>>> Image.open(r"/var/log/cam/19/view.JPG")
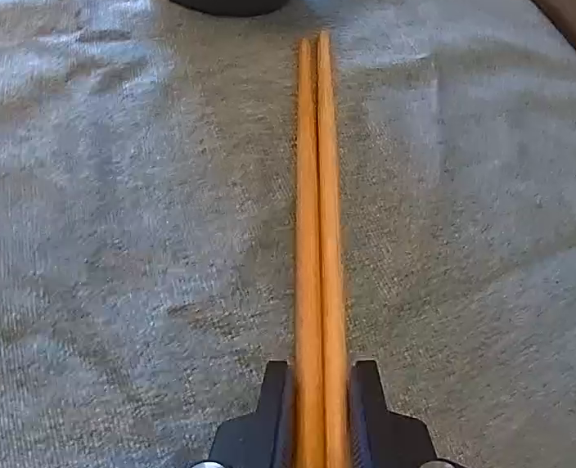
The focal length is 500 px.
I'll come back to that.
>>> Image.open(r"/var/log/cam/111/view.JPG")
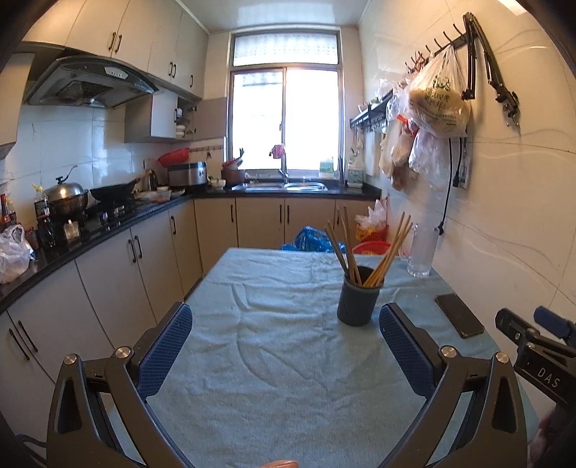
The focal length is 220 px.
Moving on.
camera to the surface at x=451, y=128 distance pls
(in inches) Looks like 20.1 in.
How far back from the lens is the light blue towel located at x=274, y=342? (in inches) Approximately 14.5 in.
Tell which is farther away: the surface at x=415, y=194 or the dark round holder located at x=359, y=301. My answer is the surface at x=415, y=194.
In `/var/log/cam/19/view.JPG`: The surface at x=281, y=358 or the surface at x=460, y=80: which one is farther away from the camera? The farther one is the surface at x=460, y=80.
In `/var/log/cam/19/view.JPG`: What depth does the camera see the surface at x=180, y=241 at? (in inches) Looks like 5.8 in.
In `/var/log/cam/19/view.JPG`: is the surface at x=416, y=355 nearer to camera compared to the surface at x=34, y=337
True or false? False
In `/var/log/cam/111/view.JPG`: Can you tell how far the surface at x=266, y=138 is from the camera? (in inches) Approximately 80.8 in.
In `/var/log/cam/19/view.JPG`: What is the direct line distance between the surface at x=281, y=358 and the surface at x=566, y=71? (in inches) That's roughly 10.3 in.
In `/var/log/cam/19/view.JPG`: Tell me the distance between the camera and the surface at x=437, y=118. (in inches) Its depth is about 8.1 in.
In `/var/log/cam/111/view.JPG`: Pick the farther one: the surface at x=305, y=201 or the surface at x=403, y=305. The surface at x=305, y=201 is more distant.
